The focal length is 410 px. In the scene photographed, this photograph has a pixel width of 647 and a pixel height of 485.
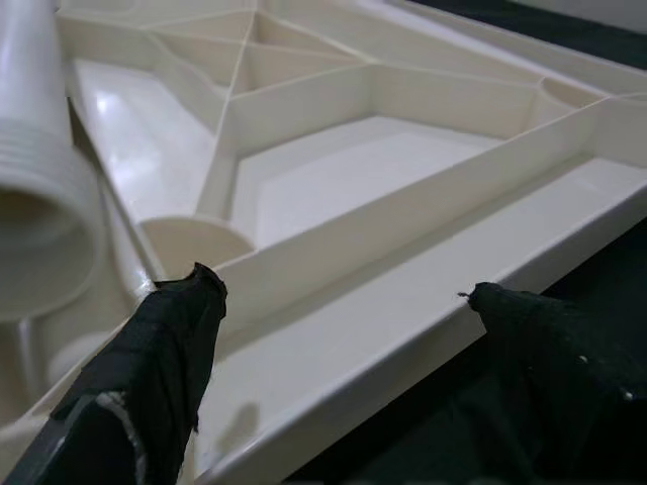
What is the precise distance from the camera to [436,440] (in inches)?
5.39

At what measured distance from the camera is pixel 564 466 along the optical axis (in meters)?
0.070

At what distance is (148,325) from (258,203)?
133 mm

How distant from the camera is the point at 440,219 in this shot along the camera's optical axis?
18.6 cm

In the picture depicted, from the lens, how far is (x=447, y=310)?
0.121 m

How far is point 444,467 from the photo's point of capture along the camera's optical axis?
5.16 inches

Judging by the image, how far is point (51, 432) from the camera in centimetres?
5.4

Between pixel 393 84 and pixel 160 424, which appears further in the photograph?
pixel 393 84

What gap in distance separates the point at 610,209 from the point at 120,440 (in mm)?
182

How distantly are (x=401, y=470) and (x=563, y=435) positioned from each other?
0.073 m

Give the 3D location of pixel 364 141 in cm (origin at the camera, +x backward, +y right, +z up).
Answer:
(-25.1, 2.2, 6.1)

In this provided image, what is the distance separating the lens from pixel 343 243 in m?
0.157

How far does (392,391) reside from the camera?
12.8 cm

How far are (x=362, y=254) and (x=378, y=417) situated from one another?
0.061 m

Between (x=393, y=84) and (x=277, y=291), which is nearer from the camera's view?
(x=277, y=291)

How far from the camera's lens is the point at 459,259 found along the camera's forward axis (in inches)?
6.83

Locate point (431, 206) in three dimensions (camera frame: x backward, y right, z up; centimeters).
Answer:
(-17.9, 4.4, 1.6)

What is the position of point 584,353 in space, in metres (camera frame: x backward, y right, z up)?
(-0.067, 0.042, -0.018)

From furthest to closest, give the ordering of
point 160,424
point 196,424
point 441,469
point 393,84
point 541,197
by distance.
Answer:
point 393,84, point 541,197, point 441,469, point 196,424, point 160,424

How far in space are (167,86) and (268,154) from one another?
10.9 cm

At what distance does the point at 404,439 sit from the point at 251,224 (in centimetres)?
10.9

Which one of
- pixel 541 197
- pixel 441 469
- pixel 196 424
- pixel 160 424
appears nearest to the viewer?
pixel 160 424

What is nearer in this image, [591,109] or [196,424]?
[196,424]
